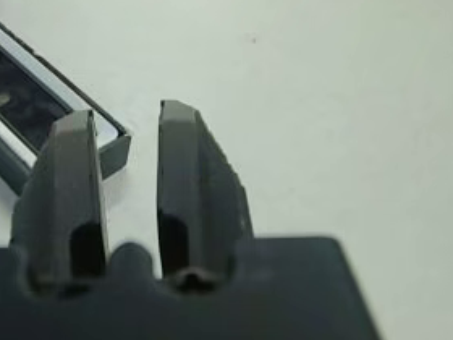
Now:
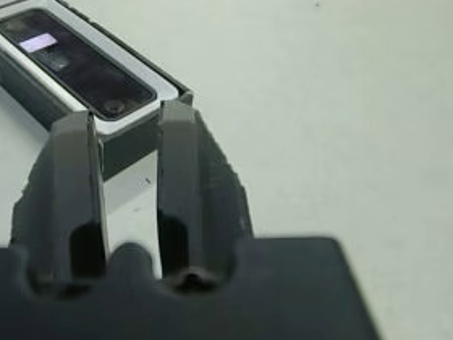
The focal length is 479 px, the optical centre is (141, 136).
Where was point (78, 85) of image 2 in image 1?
[20, 122]
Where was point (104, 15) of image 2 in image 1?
[47, 46]
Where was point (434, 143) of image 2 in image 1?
[347, 184]
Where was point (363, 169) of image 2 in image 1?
[283, 208]
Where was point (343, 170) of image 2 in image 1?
[265, 210]
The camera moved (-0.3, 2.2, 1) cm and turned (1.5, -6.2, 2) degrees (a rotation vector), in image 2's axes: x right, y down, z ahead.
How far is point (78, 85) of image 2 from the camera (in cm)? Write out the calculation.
Match in image 1: (20, 122)
Lens distortion: small
Corrected for the turn = (20, 122) rotated by (-1.5, 6.2, -2) degrees = (74, 138)
Disparity in y = 138 - 85 = 53 px
Pixels from centre = 138 - 136 = 2 px
Depth = (focal length * move down - pixels from centre * move ahead) / disparity = (479 * 2.2 - 2 * 1) / 53 = (1053.8 - 2) / 53 = 1051.8 / 53 = 19.8 cm
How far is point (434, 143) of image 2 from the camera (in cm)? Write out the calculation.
Match in image 1: (347, 184)
Lens distortion: small
Corrected for the turn = (347, 184) rotated by (-1.5, 6.2, -2) degrees = (414, 191)
Disparity in y = 191 - 143 = 48 px
Pixels from centre = 191 - 136 = 55 px
Depth = (focal length * move down - pixels from centre * move ahead) / disparity = (479 * 2.2 - 55 * 1) / 48 = (1053.8 - 55) / 48 = 998.8 / 48 = 20.8 cm
